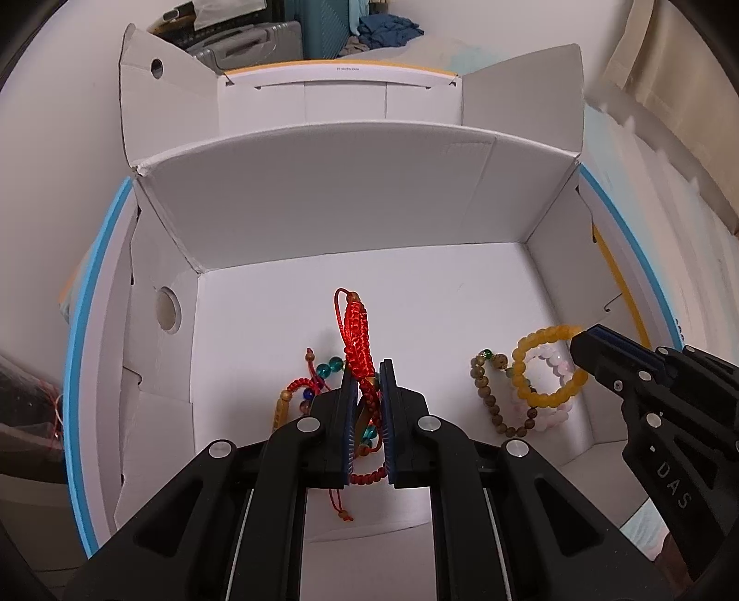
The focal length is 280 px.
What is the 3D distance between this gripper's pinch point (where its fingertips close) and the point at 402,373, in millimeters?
72

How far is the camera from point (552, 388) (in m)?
0.20

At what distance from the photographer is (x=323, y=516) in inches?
5.79

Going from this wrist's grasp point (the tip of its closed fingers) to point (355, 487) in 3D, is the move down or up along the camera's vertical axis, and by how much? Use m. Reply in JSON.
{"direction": "down", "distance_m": 0.086}

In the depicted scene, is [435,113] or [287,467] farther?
[435,113]

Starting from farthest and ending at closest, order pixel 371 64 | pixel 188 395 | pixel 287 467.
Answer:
1. pixel 371 64
2. pixel 188 395
3. pixel 287 467

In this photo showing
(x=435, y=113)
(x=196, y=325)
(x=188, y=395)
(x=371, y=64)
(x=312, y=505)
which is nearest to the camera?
(x=312, y=505)

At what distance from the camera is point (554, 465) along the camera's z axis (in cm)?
16.7

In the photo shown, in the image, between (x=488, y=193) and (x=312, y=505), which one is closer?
(x=312, y=505)

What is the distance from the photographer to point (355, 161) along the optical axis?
0.526ft

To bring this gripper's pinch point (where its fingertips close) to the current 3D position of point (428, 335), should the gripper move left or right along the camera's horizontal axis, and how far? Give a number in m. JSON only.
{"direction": "right", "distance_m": 0.046}

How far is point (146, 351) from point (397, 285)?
19.0 cm

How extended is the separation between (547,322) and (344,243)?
0.647 feet

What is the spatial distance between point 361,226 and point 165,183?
0.15 meters

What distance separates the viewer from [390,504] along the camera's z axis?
0.505 feet

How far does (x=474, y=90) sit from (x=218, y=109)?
0.35m

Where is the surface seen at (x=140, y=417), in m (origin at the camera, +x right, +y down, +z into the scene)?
(-0.125, 0.062, 0.109)

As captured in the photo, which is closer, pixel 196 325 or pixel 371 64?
pixel 196 325

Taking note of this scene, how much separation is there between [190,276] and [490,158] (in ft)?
0.82

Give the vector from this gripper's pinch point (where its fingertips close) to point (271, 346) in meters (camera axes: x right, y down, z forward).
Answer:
(-0.070, -0.004, 0.067)

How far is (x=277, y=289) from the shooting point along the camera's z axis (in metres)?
0.22

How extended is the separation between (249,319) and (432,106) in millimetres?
364

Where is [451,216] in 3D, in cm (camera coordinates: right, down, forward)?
(6.8, -7.2, 21.8)

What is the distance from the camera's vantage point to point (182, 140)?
0.592 feet

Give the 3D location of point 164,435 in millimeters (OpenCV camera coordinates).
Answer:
(-125, 81, 127)

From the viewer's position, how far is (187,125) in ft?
0.62

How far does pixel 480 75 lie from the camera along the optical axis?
26.5 cm
